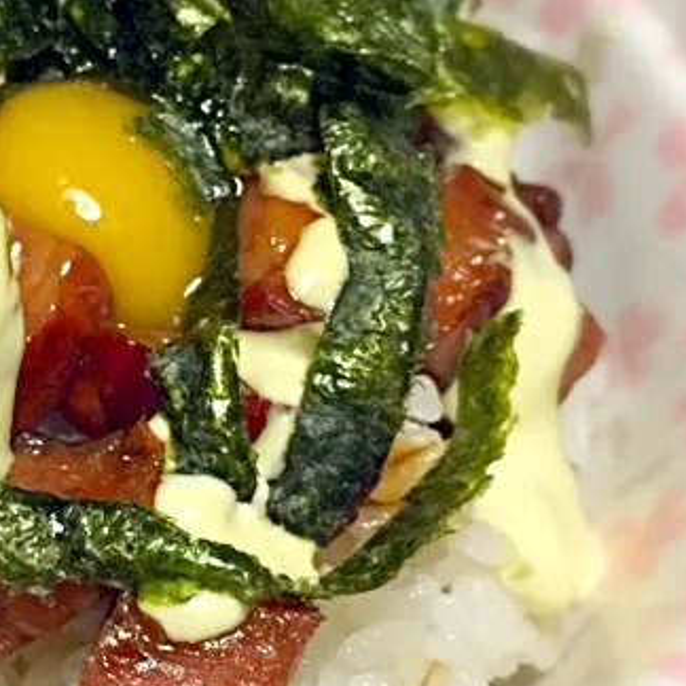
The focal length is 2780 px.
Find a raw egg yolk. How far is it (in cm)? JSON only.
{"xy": [98, 193], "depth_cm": 26.0}
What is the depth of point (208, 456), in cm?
25.1
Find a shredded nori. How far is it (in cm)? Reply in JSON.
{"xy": [204, 566], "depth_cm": 24.3}
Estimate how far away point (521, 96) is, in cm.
28.4
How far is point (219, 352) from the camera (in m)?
0.255
